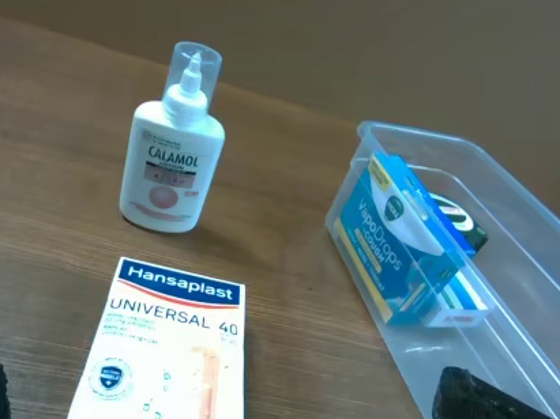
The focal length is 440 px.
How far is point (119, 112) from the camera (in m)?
0.465
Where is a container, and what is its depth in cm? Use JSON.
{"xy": [551, 279], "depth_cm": 31.9}
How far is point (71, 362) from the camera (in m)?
0.252
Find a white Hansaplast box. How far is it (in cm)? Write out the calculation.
Pixel: (162, 362)
Opposite edges: (87, 356), (243, 383)
Span in pixels = √((243 − 87)² + (383 − 356)²) = 158 px
Actual span ≈ 8.0 cm
Distance from the camera = focal length × actual span / span in pixels = 440 × 8.0 / 158 = 22.3 cm
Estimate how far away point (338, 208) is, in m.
0.395
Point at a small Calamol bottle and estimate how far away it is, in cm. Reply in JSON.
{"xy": [165, 157], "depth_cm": 29.8}
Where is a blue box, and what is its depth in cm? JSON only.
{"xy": [401, 240], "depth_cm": 31.9}
